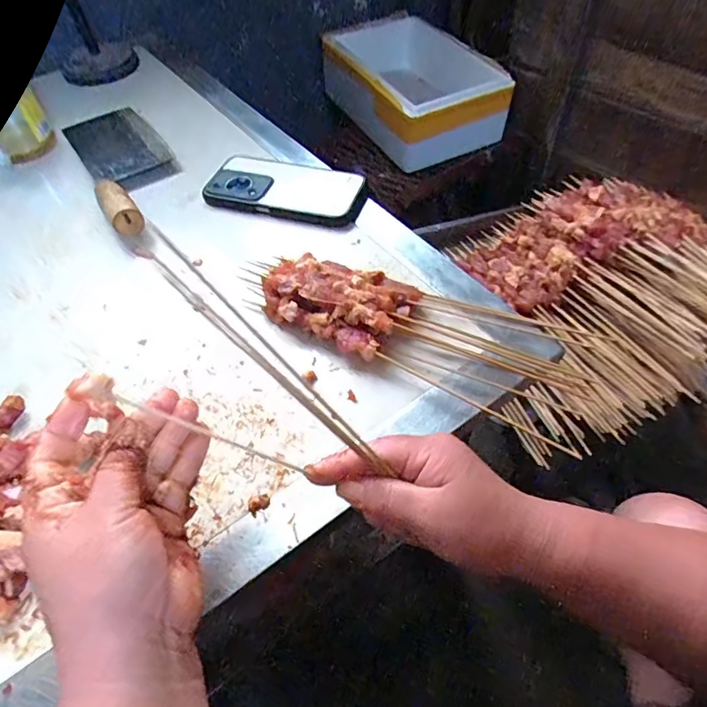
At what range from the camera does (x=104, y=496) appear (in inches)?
9.00

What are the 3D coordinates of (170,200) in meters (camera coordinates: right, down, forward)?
(-0.203, -0.169, 0.538)

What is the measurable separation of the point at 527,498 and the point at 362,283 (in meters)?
0.208

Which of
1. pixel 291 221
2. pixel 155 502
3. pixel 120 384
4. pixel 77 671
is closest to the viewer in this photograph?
pixel 77 671

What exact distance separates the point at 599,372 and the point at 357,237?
0.305 m

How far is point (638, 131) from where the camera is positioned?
2.919 ft

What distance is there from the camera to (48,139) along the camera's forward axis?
0.609 metres

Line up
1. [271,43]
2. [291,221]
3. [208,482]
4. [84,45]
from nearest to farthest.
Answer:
[208,482] < [291,221] < [84,45] < [271,43]

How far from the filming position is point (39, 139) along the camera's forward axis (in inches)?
23.54

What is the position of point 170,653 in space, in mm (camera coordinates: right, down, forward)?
(-82, 134, 216)

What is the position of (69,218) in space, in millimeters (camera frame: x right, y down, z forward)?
(-307, -146, 523)

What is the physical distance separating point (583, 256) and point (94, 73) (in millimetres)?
760

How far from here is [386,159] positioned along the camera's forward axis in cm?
97.1

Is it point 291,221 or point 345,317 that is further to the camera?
point 291,221

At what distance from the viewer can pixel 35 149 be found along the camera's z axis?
1.964 ft

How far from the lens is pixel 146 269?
0.473 m

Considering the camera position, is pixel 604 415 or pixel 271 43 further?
pixel 271 43

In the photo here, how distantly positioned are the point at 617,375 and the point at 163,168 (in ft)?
1.858

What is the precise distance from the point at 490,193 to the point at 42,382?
2.890ft

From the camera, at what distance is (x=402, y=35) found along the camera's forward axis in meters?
1.136

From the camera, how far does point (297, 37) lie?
93.0 cm

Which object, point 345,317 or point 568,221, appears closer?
point 345,317

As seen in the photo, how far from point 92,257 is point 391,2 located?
0.924 metres
